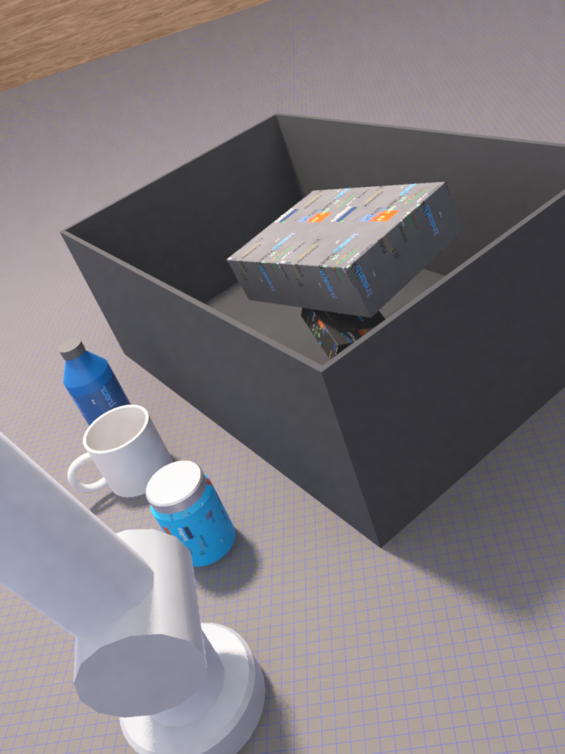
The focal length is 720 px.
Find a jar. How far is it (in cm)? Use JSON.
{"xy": [191, 511], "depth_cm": 69.4}
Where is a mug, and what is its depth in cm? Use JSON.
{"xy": [126, 459], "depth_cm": 82.8}
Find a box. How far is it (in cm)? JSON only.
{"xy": [348, 247], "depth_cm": 71.8}
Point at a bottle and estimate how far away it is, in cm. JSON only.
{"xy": [90, 381], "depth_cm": 90.0}
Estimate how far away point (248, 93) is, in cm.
216.6
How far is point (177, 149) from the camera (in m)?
1.93
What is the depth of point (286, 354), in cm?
60.3
